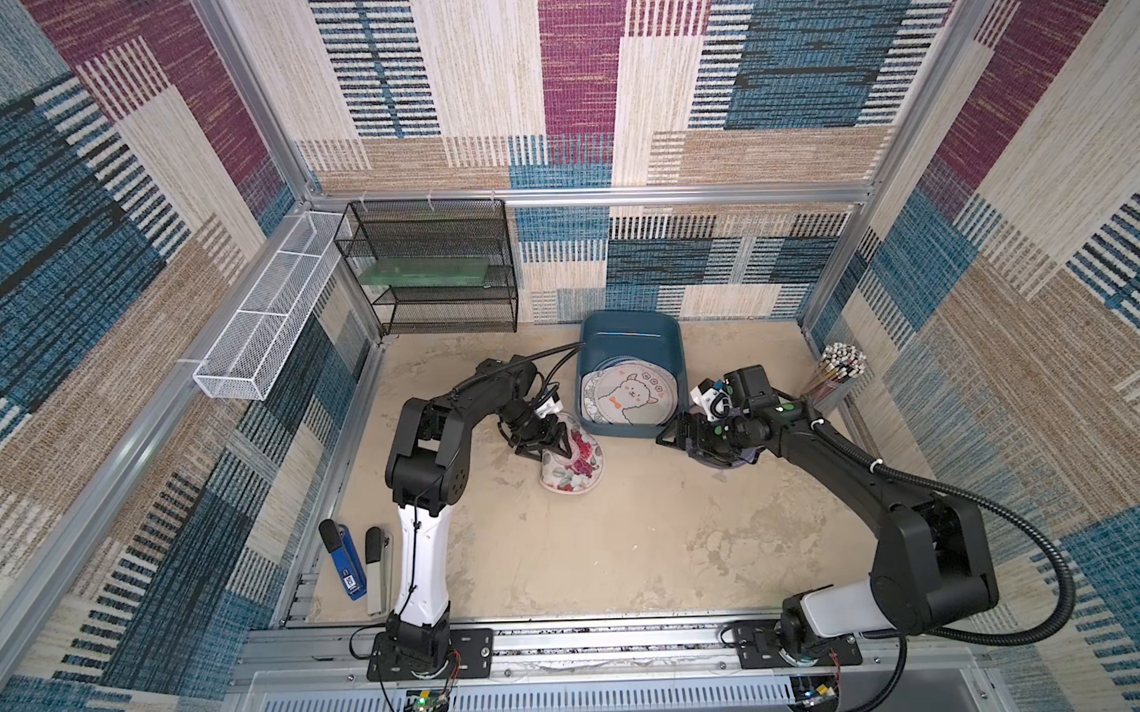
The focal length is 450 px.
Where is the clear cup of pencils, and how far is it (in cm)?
(841, 363), 89.9 cm
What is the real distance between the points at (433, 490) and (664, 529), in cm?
50.1
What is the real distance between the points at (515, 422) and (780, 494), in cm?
56.2
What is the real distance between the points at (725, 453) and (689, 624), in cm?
31.4
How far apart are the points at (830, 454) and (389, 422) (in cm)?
89.4
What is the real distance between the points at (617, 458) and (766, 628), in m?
0.40
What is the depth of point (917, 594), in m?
0.43
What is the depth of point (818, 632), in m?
0.63
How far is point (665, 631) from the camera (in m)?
0.79
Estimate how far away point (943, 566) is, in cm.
45.8
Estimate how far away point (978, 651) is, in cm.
74.9
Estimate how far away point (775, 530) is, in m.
0.88
